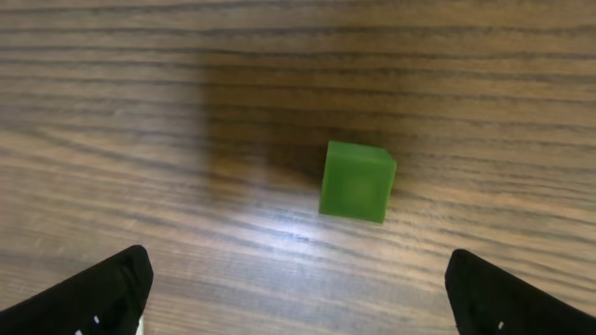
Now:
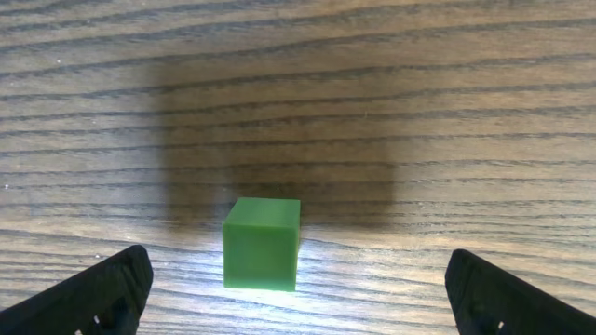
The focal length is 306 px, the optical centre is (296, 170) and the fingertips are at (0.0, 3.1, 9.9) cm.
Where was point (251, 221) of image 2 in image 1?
[351, 155]
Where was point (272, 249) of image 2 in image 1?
[371, 183]
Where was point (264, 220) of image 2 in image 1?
[362, 158]
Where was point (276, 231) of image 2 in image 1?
[376, 166]
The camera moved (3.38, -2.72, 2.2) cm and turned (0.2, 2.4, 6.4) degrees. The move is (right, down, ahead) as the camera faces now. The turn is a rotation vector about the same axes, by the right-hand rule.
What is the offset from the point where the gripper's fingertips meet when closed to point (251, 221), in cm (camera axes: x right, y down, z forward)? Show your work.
In image 1: (351, 155)
Lens distortion: small
Without the rotation = (351, 155) rotated by (-0.2, -2.4, -6.4) degrees = (336, 151)
Disparity in x = 336 - 251 = 85 px
Pixels from centre = 336 - 296 = 40 px
Depth = (focal length * move right - pixels from centre * move ahead) / disparity = (306 * 3.38 - 40 * 2.2) / 85 = (1034.28 - 88) / 85 = 946.28 / 85 = 11.1 cm
Right of the camera = (x - centre x) * depth / focal length = (251 - 296) * 11.1 / 306 = -1.6 cm
Down from the camera = (y - centre y) * depth / focal length = (221 - 170) * 11.1 / 306 = 1.9 cm
From the fingertips = (right, down, depth) - fingertips = (-1.6, 1.9, 11.1) - (0.0, 3.1, 9.9) = (-1.6, -1.2, 1.2) cm
Would the fingertips close on that exact spot? no
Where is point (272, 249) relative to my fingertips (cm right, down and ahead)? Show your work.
In image 1: (371, 183)
Lens distortion: small
Without the rotation = (371, 183) rotated by (-0.2, -2.4, -6.4) degrees = (359, 176)
Disparity in x = 359 - 272 = 87 px
Pixels from centre = 359 - 296 = 63 px
Depth = (focal length * move right - pixels from centre * move ahead) / disparity = (306 * 3.38 - 63 * 2.2) / 87 = (1034.28 - 138.6) / 87 = 895.68 / 87 = 10.3 cm
Right of the camera = (x - centre x) * depth / focal length = (272 - 296) * 10.3 / 306 = -0.8 cm
Down from the camera = (y - centre y) * depth / focal length = (249 - 170) * 10.3 / 306 = 2.7 cm
From the fingertips = (right, down, depth) - fingertips = (-0.8, 2.7, 10.3) - (0.0, 3.1, 9.9) = (-0.8, -0.4, 0.4) cm
Would the fingertips close on that exact spot? yes
